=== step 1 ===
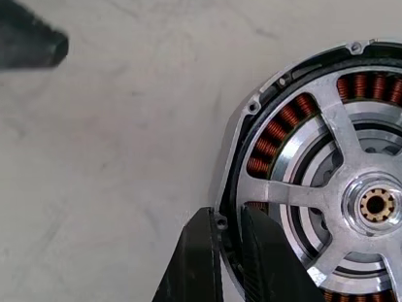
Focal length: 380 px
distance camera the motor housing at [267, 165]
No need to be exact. 110 mm
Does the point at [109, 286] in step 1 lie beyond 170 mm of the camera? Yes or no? No
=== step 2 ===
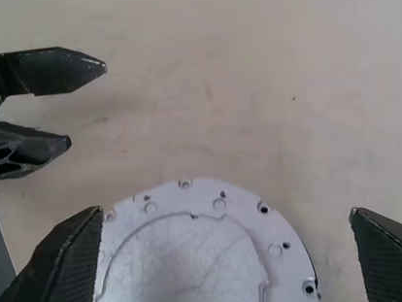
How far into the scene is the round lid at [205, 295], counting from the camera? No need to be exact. 131 mm
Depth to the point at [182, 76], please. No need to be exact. 265 mm
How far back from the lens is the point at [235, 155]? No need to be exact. 216 mm
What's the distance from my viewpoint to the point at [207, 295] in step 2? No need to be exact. 131 mm
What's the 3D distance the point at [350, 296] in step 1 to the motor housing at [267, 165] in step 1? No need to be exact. 45 mm
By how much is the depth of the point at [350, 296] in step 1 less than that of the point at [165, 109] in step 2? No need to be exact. 139 mm
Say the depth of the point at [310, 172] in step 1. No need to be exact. 109 mm
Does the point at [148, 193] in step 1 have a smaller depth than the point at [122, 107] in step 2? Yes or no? Yes
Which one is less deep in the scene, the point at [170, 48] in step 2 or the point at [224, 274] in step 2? The point at [224, 274] in step 2
